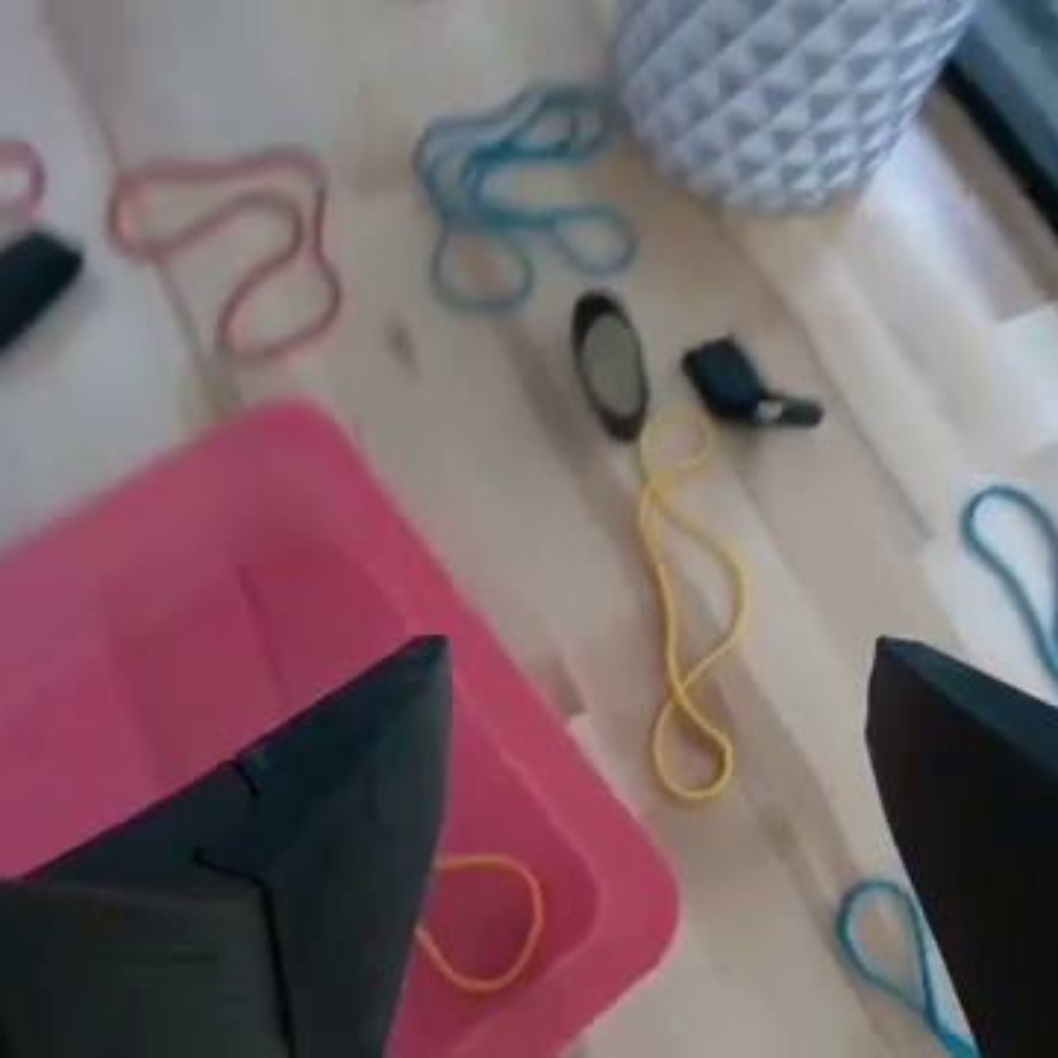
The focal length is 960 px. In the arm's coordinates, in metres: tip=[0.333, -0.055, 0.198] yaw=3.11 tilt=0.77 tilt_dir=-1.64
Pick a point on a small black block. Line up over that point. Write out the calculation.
Small black block: pixel (10, 292)
Spot straight below the gripper: (602, 829)
Offset right in the picture ≈ -0.208 m
Offset up in the picture ≈ 0.180 m
Picture right, in the arm's axes = (cos(yaw), sin(yaw)) = (cos(3.11), sin(3.11)) = (-1.000, 0.032)
Picture up, in the arm's axes = (-sin(yaw), cos(yaw)) = (-0.032, -1.000)
Move = offset right × picture right + offset up × picture up = -0.208 × (-1.000, 0.032) + 0.180 × (-0.032, -1.000) = (0.202, -0.187) m
Target = tip + move = (0.333, -0.055) + (0.202, -0.187) = (0.535, -0.242) m
Length of the move = √(0.202² + (-0.187)²) = 0.275 m
Already lined up (within 0.02 m)? 0.275 ≥ 0.02, so no
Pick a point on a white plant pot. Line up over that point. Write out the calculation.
White plant pot: pixel (774, 86)
Spot straight below the gripper: (602, 829)
Offset right in the picture ≈ 0.059 m
Offset up in the picture ≈ 0.250 m
Picture right, in the arm's axes = (cos(yaw), sin(yaw)) = (cos(3.11), sin(3.11)) = (-1.000, 0.032)
Picture up, in the arm's axes = (-sin(yaw), cos(yaw)) = (-0.032, -1.000)
Move = offset right × picture right + offset up × picture up = 0.059 × (-1.000, 0.032) + 0.250 × (-0.032, -1.000) = (-0.067, -0.248) m
Target = tip + move = (0.333, -0.055) + (-0.067, -0.248) = (0.266, -0.303) m
Length of the move = √((-0.067)² + (-0.248)²) = 0.257 m
Already lined up (within 0.02 m)? 0.257 ≥ 0.02, so no
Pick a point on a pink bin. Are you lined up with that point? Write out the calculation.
Pink bin: pixel (69, 686)
Spot straight below the gripper: (602, 829)
Offset right in the picture ≈ -0.169 m
Offset up in the picture ≈ 0.046 m
Picture right, in the arm's axes = (cos(yaw), sin(yaw)) = (cos(3.11), sin(3.11)) = (-1.000, 0.032)
Picture up, in the arm's axes = (-sin(yaw), cos(yaw)) = (-0.032, -1.000)
Move = offset right × picture right + offset up × picture up = -0.169 × (-1.000, 0.032) + 0.046 × (-0.032, -1.000) = (0.168, -0.051) m
Target = tip + move = (0.333, -0.055) + (0.168, -0.051) = (0.501, -0.106) m
Length of the move = √(0.168² + (-0.051)²) = 0.176 m
Lined up (within 0.02 m)? 0.176 ≥ 0.02, so no
